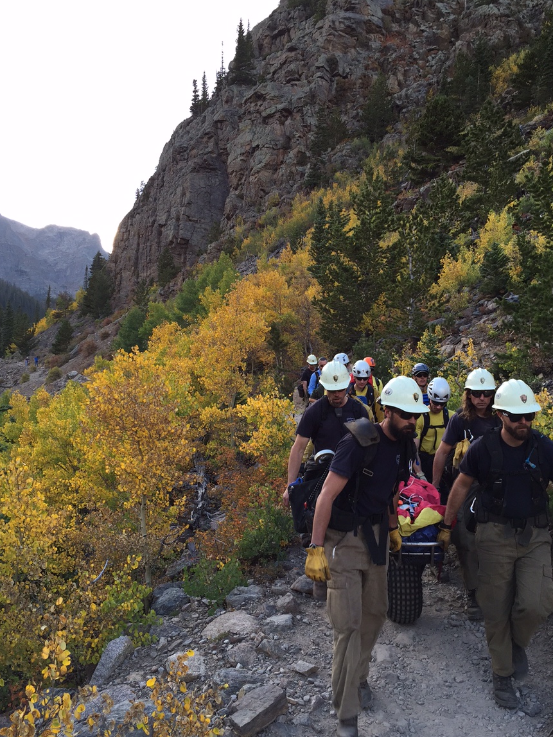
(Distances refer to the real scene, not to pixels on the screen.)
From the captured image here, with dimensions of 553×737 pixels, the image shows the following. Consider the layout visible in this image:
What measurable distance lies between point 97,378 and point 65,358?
43278mm

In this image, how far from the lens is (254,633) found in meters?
4.79

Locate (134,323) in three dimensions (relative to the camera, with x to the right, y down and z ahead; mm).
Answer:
(-12900, -4126, 41672)

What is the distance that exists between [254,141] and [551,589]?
63.0 meters

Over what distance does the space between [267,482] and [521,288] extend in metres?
7.42

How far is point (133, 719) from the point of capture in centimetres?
317

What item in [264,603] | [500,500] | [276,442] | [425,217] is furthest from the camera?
[425,217]

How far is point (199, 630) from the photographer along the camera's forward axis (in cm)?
537

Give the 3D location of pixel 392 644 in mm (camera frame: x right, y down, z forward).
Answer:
(1075, 2566, 4184)

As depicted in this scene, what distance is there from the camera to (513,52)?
139 feet

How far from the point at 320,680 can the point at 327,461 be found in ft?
6.60

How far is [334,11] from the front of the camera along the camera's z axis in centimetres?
5894

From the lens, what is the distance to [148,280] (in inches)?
2592

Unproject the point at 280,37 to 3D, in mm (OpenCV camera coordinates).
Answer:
(706, -49404, 67690)

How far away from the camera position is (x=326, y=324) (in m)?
18.5

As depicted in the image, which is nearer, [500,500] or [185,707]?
[185,707]

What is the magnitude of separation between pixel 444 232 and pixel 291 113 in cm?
4626

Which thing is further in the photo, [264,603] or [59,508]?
[59,508]

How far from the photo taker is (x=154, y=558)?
951 centimetres

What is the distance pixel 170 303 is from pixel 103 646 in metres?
41.5

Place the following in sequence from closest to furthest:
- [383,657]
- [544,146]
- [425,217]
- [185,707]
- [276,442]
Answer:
[185,707] → [383,657] → [276,442] → [425,217] → [544,146]

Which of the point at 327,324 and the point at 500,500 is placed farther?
the point at 327,324

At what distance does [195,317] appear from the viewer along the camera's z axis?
32320 mm
